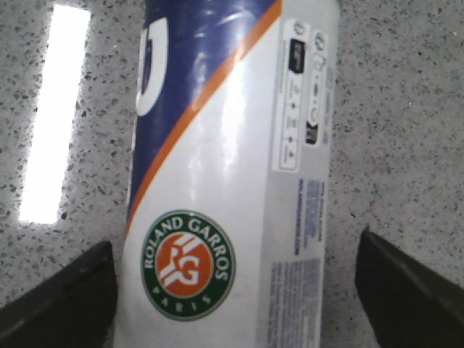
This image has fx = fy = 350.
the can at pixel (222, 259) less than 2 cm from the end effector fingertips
no

